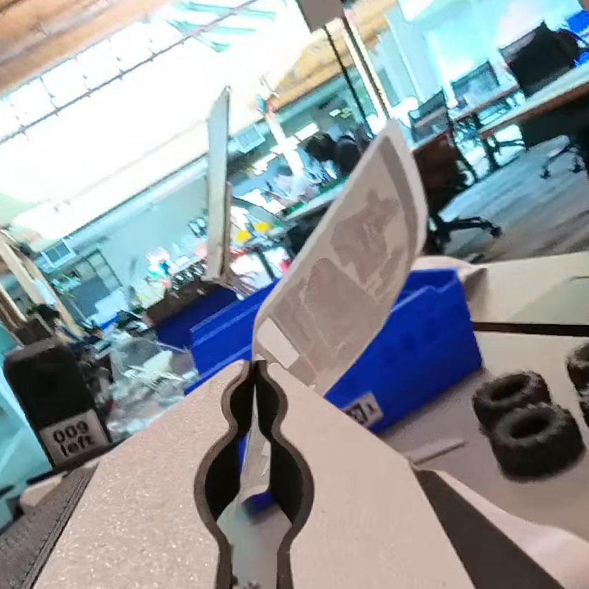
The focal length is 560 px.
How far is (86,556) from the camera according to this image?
0.070 m

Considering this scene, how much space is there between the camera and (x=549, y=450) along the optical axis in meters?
0.358

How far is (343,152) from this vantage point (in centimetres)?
497.1

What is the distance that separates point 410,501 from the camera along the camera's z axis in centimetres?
8.5

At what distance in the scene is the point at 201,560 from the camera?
0.071 meters

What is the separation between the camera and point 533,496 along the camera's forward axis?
1.139 ft

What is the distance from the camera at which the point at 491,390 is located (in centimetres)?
45.6
